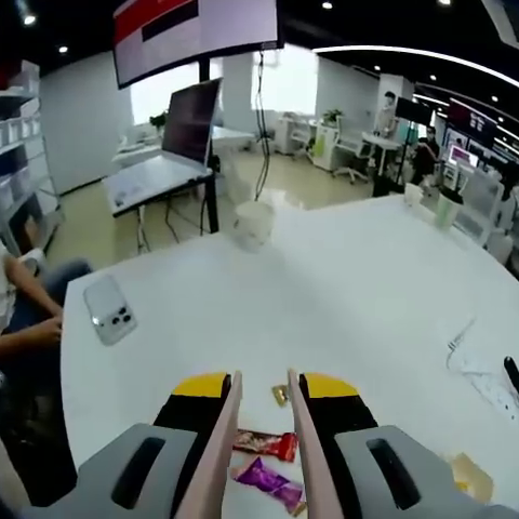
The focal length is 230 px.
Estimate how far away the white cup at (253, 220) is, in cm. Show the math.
Real size: about 9.9 cm
Edge pixels: (251, 250), (255, 201)
Apparent size = sqrt((255 - 251)^2 + (250 - 201)^2) = 49 px
Distance = focal length * real size / apparent size = 230 * 9.9 / 49 = 46.5 cm
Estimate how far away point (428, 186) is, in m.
3.03
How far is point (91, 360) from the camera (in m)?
0.25
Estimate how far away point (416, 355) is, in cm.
28.3
